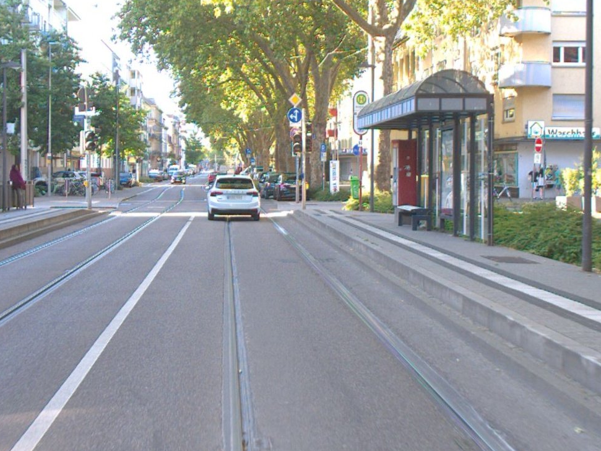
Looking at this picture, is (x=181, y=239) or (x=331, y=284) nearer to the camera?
(x=331, y=284)

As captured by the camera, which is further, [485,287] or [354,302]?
[354,302]

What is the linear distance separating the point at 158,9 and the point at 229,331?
42179 mm

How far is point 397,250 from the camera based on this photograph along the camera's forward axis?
15.5m

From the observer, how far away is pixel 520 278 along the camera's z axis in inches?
456

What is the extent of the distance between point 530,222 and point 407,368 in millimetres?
10680

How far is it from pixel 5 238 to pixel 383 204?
47.8 feet

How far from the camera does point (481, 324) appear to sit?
934cm

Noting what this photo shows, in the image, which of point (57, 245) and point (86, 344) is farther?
point (57, 245)

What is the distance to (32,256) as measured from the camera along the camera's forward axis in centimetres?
1826

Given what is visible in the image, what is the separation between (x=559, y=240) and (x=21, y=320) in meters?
9.59

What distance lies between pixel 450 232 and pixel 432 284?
899 cm

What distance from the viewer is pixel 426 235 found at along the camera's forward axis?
19716mm

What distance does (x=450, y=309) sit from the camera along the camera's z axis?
10.4 meters

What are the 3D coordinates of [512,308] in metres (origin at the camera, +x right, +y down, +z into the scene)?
(1.87, 0.69, 9.00)

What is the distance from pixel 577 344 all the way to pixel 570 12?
50925 mm

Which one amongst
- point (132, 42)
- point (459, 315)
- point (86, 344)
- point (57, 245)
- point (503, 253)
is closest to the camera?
point (86, 344)

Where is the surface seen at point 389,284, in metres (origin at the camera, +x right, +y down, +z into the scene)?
(1.20, 0.75, 13.65)

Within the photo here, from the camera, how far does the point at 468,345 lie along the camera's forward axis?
889cm

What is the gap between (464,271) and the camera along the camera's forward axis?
40.1ft

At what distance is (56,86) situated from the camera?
6570 cm

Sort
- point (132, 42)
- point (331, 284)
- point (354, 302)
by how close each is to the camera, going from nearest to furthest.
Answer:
point (354, 302), point (331, 284), point (132, 42)

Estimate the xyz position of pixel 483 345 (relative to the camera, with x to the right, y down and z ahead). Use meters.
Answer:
(1.56, 0.97, 8.70)
